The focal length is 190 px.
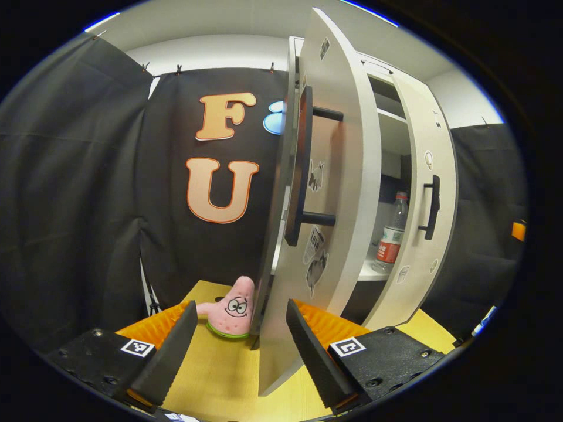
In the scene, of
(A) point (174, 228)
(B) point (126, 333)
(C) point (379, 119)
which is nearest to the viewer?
(B) point (126, 333)

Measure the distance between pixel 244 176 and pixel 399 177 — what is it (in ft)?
2.199

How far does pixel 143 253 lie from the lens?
72.0 cm

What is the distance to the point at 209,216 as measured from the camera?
30.81 inches

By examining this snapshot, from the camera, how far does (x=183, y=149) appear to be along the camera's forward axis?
0.741 meters

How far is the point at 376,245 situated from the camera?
691 mm

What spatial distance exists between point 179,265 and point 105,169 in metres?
0.644

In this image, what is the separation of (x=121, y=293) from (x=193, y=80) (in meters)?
1.337

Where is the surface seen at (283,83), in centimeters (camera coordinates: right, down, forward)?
(5.2, -74.1, 75.9)

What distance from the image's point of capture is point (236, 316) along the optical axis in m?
0.448

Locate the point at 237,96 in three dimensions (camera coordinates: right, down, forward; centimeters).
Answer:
(-18.1, -63.2, 73.2)

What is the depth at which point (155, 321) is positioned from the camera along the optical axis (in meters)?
0.079

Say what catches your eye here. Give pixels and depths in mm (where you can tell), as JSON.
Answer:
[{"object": "pink star plush", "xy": [233, 308], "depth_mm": 463}, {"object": "wooden table", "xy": [221, 381]}, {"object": "clear bottle", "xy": [390, 234]}]

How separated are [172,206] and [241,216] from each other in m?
0.341

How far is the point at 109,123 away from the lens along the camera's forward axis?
450mm

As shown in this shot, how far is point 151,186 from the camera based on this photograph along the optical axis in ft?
2.341

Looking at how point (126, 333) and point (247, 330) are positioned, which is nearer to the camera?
point (126, 333)

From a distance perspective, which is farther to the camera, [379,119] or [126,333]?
[379,119]
